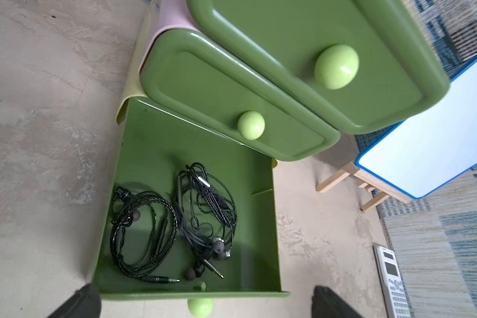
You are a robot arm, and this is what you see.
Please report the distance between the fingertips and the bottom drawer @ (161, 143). 19.6 centimetres
